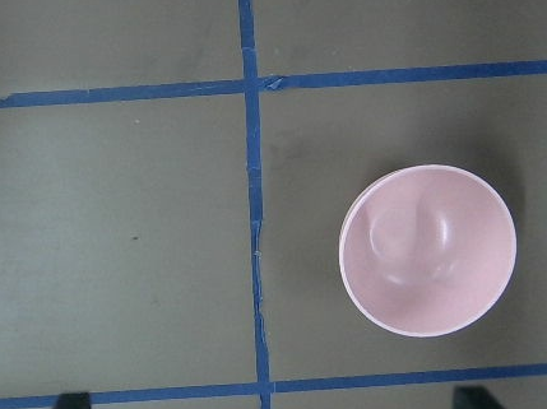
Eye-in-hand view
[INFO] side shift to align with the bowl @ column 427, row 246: 13.9 centimetres to the right
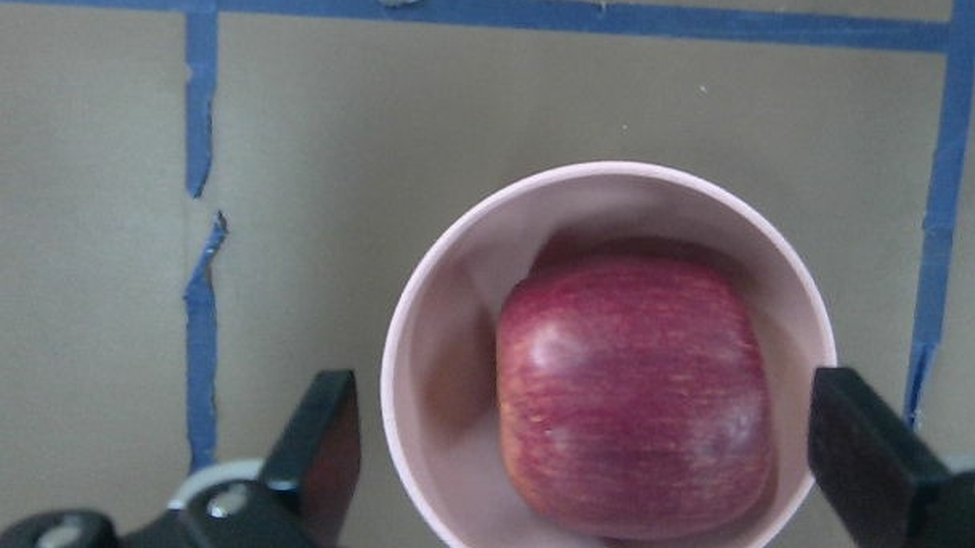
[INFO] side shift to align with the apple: 1.4 centimetres to the right
